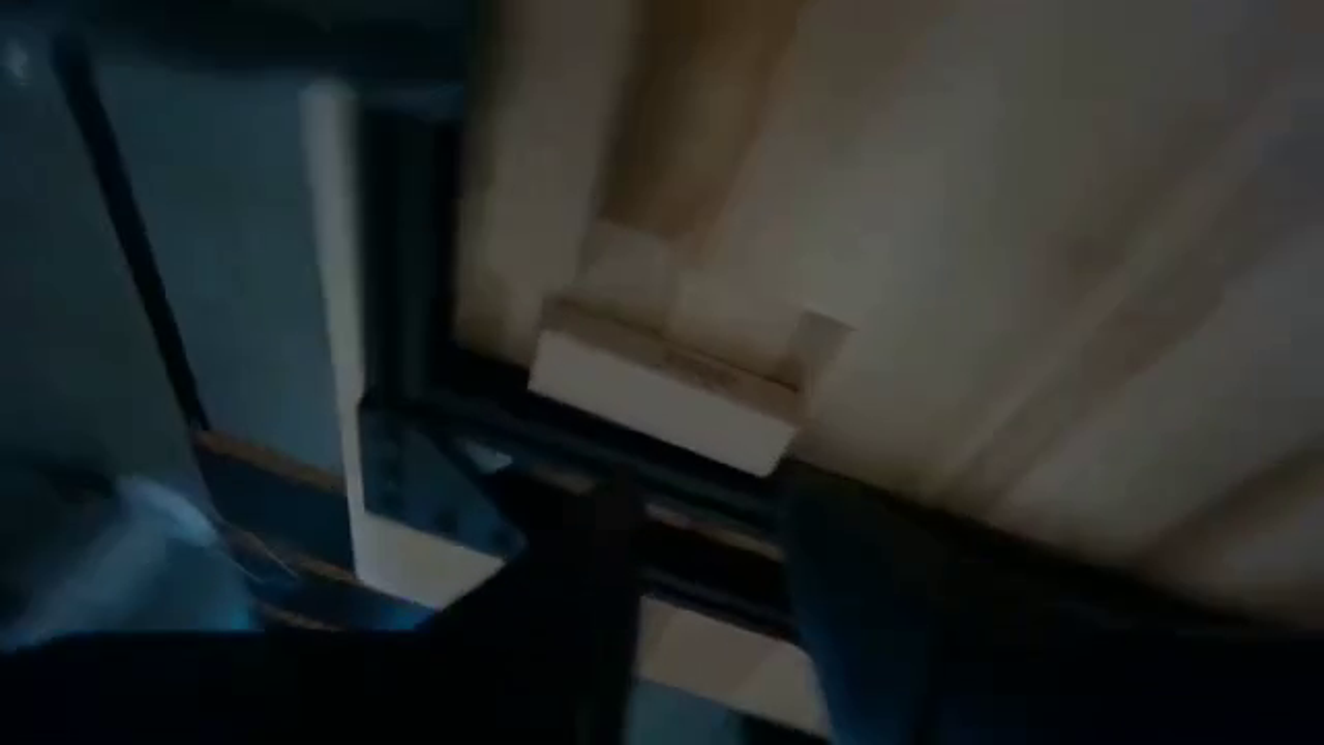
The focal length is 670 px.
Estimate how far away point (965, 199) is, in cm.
14.8
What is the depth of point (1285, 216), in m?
0.14
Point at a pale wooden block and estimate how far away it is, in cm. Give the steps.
Pixel: (609, 369)
Edges: (539, 343), (791, 438)
Span in the image = √((791 − 539)² + (438 − 343)²) = 269 px
Actual span ≈ 7.4 cm
Distance from the camera = focal length × actual span / span in the image = 670 × 7.4 / 269 = 18.4 cm
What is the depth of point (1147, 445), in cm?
18.0
